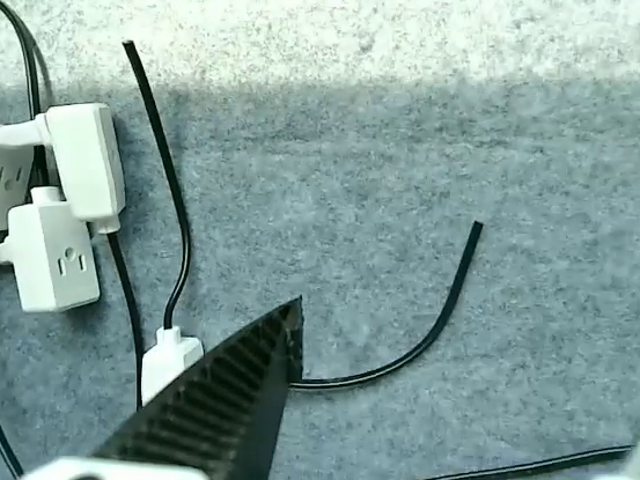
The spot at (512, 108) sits 0.21m from the camera.
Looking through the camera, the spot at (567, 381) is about 0.22m away.
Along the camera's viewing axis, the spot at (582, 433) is 0.22m out.
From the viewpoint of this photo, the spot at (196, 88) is 0.23m away.
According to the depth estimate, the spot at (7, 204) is 0.24m from the camera.
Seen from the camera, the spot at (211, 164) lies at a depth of 0.23m.
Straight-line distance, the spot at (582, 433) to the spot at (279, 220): 0.16m.
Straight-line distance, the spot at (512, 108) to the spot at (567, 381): 0.11m.
